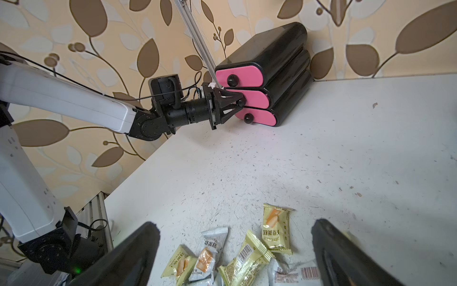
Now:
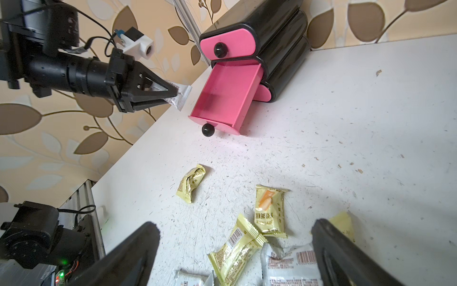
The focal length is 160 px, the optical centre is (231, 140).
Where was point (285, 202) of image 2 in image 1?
[291, 221]
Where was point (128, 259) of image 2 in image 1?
on the gripper
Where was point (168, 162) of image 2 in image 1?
[179, 178]
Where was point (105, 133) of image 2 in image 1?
[121, 148]
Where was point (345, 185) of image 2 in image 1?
[345, 207]
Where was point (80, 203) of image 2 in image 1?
[93, 215]
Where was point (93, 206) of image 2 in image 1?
[106, 218]
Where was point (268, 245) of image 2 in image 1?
[275, 260]
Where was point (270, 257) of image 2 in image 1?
[276, 272]
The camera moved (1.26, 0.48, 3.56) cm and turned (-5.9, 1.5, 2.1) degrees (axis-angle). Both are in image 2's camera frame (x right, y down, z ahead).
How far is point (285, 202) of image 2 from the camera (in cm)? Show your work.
Same point in image 1: (291, 221)
Lens distortion: small, but non-square pixels can throw off triangulation
Estimated depth ≈ 25.3 cm
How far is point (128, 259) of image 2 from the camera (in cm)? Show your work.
Same point in image 1: it moves with the camera, so can't triangulate
Estimated depth ≈ 7.6 cm
